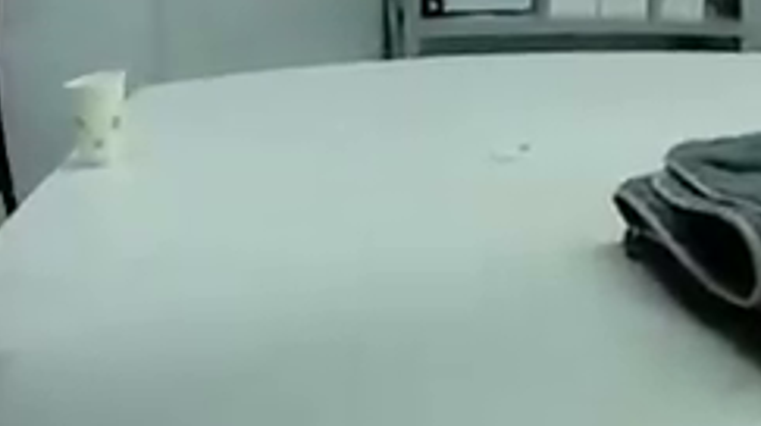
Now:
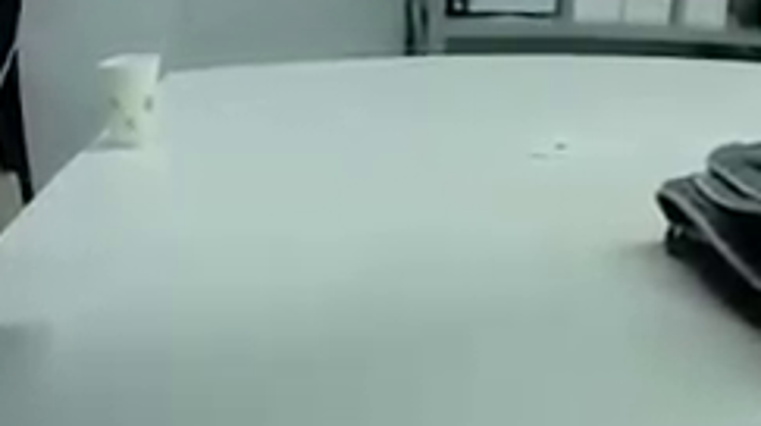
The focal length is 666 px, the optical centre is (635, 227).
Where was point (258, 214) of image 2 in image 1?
[220, 230]
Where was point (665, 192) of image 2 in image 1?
[622, 194]
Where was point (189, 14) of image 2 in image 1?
[165, 25]
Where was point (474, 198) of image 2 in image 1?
[434, 205]
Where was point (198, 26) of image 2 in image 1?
[175, 37]
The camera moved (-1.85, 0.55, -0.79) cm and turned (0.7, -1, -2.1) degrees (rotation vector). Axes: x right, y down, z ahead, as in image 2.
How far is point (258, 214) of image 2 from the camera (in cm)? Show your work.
In image 1: (220, 230)
Lens distortion: too large to triangulate
Depth by eye ≈ 40.6 cm
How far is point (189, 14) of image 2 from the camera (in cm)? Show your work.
In image 1: (165, 25)
Lens distortion: too large to triangulate
Depth by eye ≈ 205.9 cm
